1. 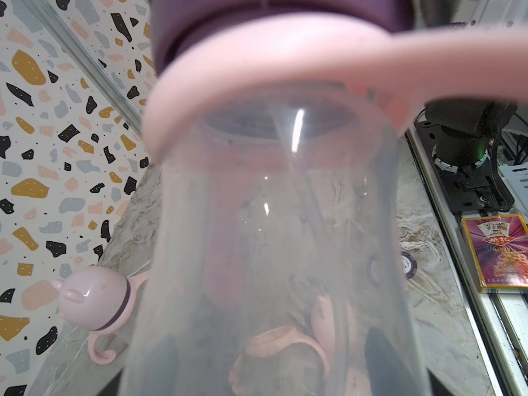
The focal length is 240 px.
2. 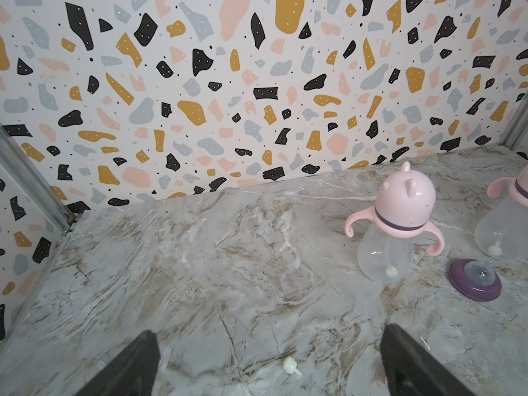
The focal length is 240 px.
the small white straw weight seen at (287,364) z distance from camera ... 31.6cm
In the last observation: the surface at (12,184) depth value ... 49.5cm
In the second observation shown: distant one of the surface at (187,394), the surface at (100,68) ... The surface at (100,68)
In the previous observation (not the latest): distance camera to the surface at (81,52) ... 63.7cm
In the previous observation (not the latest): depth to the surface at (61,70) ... 60.1cm
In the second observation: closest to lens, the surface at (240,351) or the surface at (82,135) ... The surface at (240,351)
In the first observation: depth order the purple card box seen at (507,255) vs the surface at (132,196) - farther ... The surface at (132,196)
